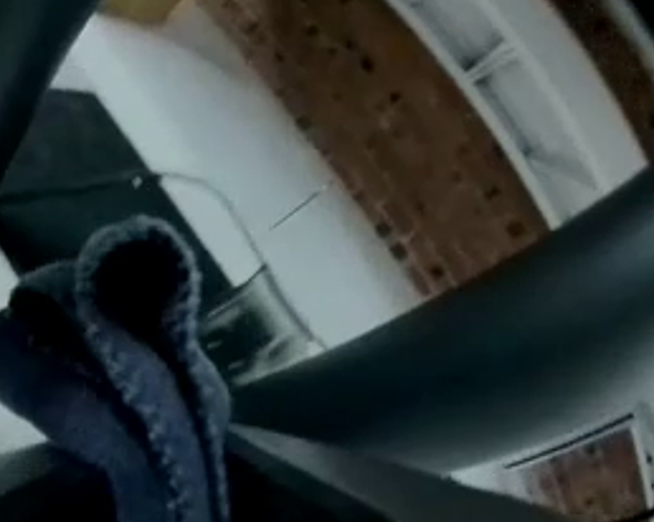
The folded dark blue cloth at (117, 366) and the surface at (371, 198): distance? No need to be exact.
~40 inches.
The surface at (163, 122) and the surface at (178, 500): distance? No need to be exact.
~20 inches.
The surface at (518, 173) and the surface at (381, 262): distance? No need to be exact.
~16 inches.
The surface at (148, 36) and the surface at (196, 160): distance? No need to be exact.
~12 inches.
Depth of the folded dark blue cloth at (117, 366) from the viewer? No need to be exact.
~3 inches.
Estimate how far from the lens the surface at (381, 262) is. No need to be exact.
~39 inches.
